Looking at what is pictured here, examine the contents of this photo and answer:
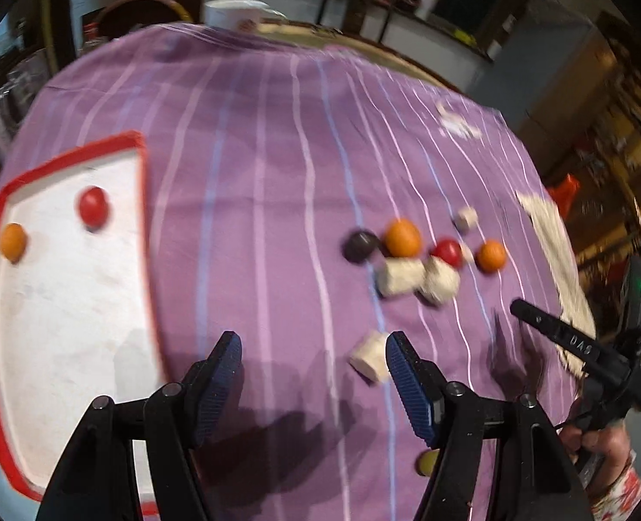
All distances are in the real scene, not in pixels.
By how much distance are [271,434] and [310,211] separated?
6.88 inches

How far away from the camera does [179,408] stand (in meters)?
0.06

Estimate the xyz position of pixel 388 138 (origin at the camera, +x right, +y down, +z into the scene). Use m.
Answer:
(0.086, -0.154, 0.302)

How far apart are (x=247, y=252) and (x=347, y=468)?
6.87 inches

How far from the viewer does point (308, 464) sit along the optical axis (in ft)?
0.45

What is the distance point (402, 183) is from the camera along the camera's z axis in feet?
0.89

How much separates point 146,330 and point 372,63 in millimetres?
586

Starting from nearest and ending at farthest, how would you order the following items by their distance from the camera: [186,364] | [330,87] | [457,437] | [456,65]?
[457,437], [186,364], [330,87], [456,65]

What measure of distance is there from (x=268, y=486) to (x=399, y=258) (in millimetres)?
201

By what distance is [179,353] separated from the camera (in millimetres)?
148

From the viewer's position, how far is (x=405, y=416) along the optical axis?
0.550ft

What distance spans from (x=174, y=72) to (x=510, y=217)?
531mm

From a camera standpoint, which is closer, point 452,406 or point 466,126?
point 452,406

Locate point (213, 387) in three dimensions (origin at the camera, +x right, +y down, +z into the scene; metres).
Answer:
(-0.037, 0.044, 0.080)

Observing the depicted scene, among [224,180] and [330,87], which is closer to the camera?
[224,180]

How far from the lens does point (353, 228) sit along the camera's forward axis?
22.8cm

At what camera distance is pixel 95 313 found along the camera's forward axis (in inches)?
5.43

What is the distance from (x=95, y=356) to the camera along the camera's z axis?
0.13 metres

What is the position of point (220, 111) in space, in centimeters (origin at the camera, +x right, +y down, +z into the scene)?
(-11.2, -17.0, 25.2)

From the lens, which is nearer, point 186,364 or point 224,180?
point 186,364

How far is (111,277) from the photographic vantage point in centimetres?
15.3

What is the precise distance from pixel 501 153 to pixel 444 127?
0.18m

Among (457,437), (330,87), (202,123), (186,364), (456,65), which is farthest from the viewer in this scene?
(456,65)
